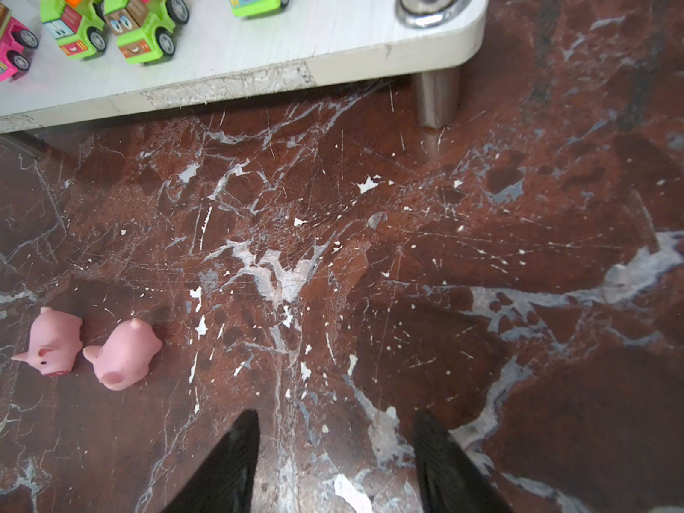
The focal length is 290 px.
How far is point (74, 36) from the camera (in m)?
0.194
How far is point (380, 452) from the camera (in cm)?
14.2
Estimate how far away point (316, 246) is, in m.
0.183
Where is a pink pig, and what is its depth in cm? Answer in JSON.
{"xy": [119, 358], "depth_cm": 18.6}
